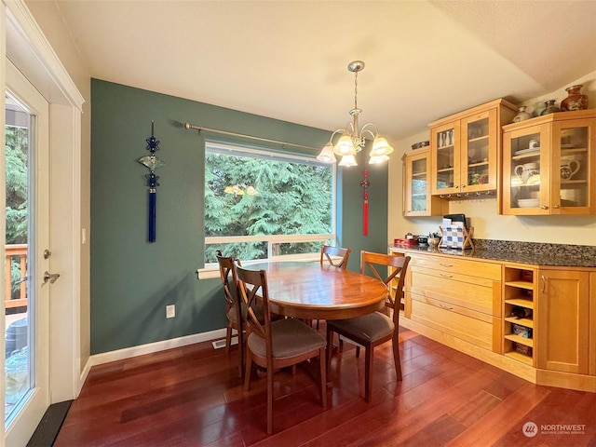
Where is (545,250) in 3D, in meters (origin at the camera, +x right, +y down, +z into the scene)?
(2.31, 0.25, 2.36)

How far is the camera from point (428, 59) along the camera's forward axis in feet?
6.13

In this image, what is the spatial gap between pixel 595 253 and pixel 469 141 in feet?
4.63

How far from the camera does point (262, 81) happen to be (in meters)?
2.19

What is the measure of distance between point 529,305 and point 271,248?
2.42 meters

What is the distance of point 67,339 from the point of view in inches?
66.4

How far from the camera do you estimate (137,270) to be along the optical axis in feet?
7.50

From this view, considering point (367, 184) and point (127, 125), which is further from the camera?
point (367, 184)

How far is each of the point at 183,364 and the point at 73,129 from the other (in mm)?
1949

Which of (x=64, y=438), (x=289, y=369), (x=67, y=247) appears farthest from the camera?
(x=289, y=369)

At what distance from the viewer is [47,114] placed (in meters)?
1.59

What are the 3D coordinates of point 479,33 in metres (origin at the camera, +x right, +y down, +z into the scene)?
(1.16, -1.22, 1.62)

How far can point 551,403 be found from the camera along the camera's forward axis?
1.71m

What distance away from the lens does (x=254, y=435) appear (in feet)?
4.71

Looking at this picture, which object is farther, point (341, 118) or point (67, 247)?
point (341, 118)

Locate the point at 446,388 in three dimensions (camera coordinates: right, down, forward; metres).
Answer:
(1.08, 1.21, 1.85)

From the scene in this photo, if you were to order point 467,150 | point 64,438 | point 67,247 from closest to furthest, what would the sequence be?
point 64,438 → point 67,247 → point 467,150

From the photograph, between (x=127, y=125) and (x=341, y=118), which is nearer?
(x=127, y=125)

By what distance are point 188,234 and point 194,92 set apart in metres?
1.35

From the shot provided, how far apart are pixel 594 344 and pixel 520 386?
605 millimetres

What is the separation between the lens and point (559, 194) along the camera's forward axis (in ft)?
6.88

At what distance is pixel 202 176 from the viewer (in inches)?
102

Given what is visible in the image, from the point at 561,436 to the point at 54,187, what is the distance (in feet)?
11.2
